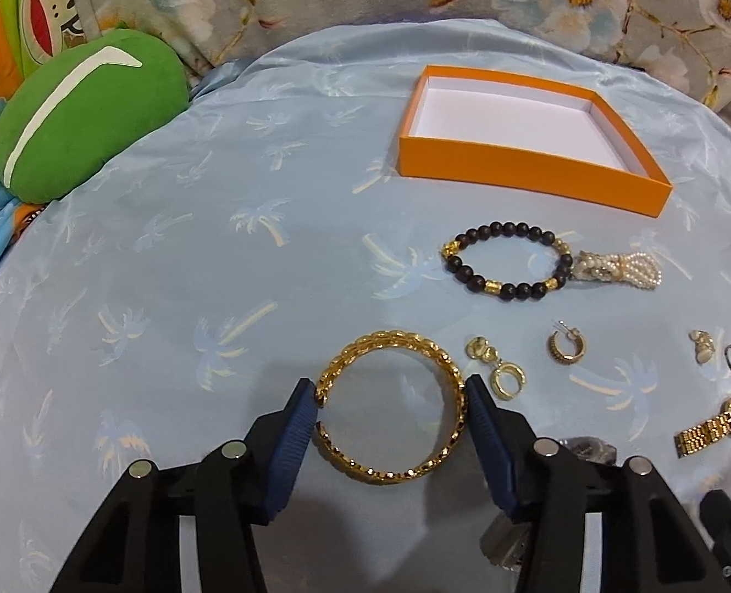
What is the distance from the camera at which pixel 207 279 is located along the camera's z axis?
0.179 meters

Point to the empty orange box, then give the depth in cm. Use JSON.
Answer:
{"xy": [526, 180], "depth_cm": 20.0}

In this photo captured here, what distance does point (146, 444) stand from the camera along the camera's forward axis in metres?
0.119

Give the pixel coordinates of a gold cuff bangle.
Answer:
(388, 474)

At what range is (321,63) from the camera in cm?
37.7

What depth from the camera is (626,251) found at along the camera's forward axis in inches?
6.50

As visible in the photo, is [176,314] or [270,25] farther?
[270,25]

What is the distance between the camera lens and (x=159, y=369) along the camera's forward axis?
14.4 centimetres

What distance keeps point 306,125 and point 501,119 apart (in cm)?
19.2

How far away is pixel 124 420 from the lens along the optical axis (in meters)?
0.126

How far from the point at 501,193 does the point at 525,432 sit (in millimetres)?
172

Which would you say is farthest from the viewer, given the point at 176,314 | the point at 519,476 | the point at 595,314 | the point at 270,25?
the point at 270,25

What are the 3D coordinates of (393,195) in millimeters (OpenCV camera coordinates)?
(18, -65, 212)

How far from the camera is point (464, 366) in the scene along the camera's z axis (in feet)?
0.435

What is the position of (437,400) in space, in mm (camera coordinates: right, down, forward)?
(28, 40, 125)

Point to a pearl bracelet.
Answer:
(619,268)

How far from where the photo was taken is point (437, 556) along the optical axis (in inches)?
3.45

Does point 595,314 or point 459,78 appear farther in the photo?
point 459,78

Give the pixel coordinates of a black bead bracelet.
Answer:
(505, 229)

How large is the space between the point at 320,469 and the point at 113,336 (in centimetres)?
14.6

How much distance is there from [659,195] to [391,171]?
0.205 m

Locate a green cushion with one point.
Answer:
[81,115]
